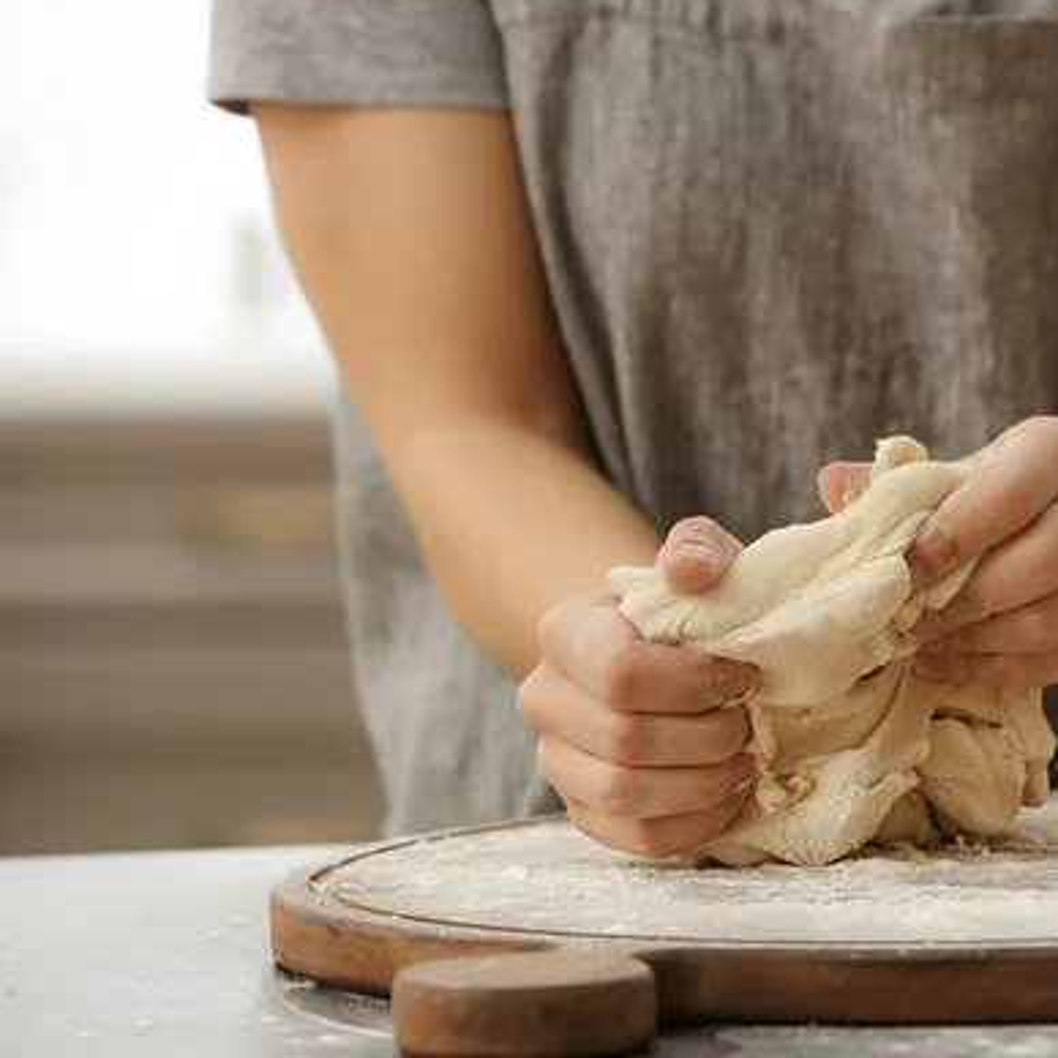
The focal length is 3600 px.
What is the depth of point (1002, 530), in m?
1.22
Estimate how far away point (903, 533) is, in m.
1.21
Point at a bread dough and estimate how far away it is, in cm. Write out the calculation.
Position in the image: (852, 683)
Edge pixels: (781, 530), (933, 841)
Span in pixels = √((933 − 781)² + (841 − 530)²) = 346 px
Real span ≈ 11.7 cm
Distance = focal length × real span ÷ span in pixels = 3600 × 11.7 ÷ 346 = 121.7 cm
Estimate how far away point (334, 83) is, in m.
1.46
